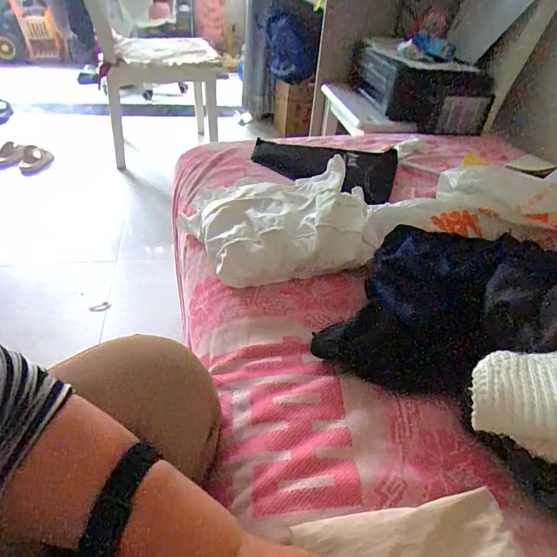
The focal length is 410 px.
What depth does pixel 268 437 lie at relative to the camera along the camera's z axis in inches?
16.86

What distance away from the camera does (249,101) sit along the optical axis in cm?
219.2

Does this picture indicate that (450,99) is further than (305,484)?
Yes

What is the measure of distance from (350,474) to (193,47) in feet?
5.806

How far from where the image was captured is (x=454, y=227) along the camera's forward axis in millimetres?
595

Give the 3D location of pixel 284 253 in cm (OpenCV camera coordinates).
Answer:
(0.9, -3.5, 59.6)

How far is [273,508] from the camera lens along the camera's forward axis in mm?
380

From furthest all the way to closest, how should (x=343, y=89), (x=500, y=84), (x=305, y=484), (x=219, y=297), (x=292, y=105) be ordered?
(x=292, y=105) > (x=343, y=89) > (x=500, y=84) > (x=219, y=297) > (x=305, y=484)

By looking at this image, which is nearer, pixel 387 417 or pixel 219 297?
pixel 387 417

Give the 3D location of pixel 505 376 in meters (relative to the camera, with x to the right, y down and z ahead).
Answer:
(0.193, 0.083, 0.349)

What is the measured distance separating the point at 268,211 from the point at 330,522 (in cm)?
41.7

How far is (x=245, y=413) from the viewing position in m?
0.452

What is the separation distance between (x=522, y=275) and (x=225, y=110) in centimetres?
206.3

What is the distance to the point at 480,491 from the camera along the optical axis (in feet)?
1.190

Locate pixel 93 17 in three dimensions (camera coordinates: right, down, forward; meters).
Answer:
(-0.738, -1.042, 1.645)

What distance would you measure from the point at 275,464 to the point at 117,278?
3.014 feet

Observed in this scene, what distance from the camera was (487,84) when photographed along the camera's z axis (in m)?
1.142

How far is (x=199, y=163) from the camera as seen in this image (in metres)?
0.922

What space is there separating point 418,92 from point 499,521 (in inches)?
43.92

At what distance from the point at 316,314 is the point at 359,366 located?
10.0 cm

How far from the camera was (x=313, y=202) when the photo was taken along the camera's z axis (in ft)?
2.180

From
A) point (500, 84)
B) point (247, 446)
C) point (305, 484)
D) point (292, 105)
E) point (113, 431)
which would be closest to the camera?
point (113, 431)

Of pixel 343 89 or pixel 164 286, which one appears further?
pixel 343 89
